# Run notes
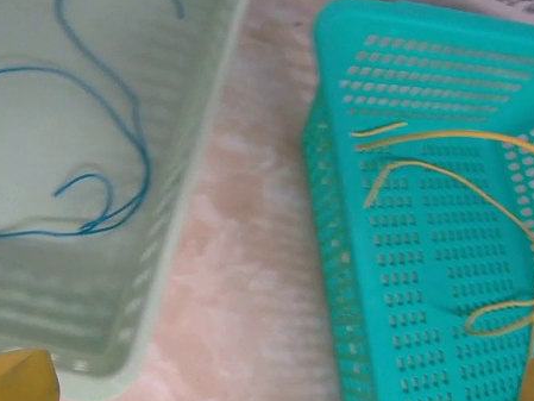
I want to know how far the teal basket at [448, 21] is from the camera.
301 mm

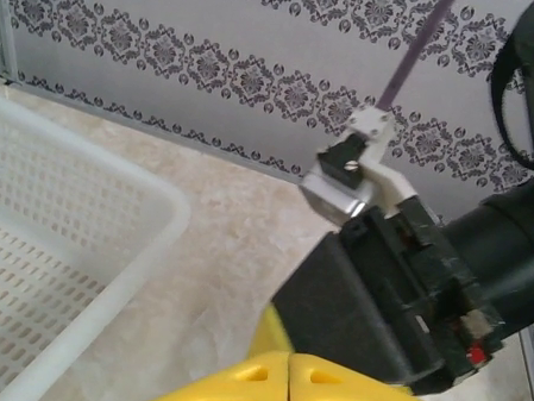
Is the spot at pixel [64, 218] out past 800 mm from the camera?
no

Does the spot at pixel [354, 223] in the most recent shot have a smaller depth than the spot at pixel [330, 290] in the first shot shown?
yes

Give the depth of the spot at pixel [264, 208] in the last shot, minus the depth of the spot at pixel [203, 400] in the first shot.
255 mm

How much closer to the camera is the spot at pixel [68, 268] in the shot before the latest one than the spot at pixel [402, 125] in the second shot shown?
308 mm

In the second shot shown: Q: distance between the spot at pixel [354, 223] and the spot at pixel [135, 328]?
271 mm

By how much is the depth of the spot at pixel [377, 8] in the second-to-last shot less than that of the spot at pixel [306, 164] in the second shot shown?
374 mm

